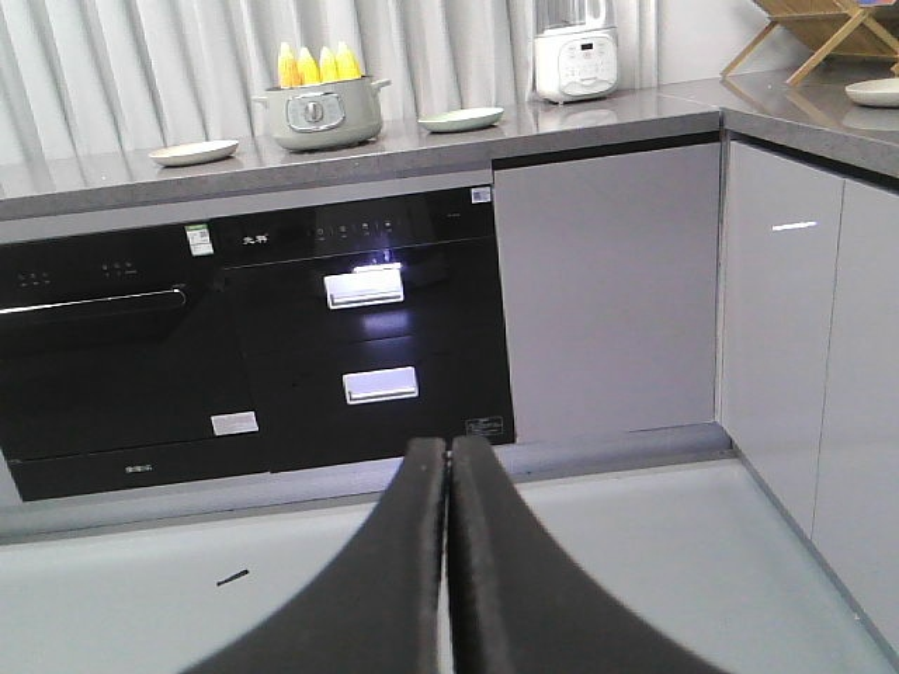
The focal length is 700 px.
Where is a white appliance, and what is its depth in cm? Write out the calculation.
Position in the image: (576, 42)
Edge pixels: (534, 51), (617, 51)
Apparent size = 617 − 534 = 83 px
Actual size ≈ 20.6 cm
Distance from the camera = focal length × actual size / apparent size = 700 × 20.6 / 83 = 173.7 cm
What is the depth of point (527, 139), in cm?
142.1
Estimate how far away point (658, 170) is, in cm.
144.6
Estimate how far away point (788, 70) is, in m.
1.823
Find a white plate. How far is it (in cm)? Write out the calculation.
Position in the image: (194, 153)
Edge pixels: (151, 158), (235, 149)
Apparent size = √((235 − 151)² + (158 − 149)²) = 84 px
Actual size ≈ 17.9 cm
Distance from the camera = focal length × actual size / apparent size = 700 × 17.9 / 84 = 149.2 cm
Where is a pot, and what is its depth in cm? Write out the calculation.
Position in the image: (332, 113)
Edge pixels: (268, 122), (380, 108)
Apparent size = √((380 − 268)² + (122 − 108)²) = 113 px
Actual size ≈ 24.1 cm
Distance from the camera = focal length × actual size / apparent size = 700 × 24.1 / 113 = 149.3 cm
